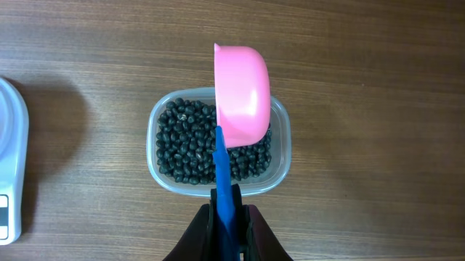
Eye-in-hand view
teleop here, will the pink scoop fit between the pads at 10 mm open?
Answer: Nope
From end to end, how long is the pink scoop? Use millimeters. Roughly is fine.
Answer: 62
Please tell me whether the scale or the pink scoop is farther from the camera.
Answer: scale
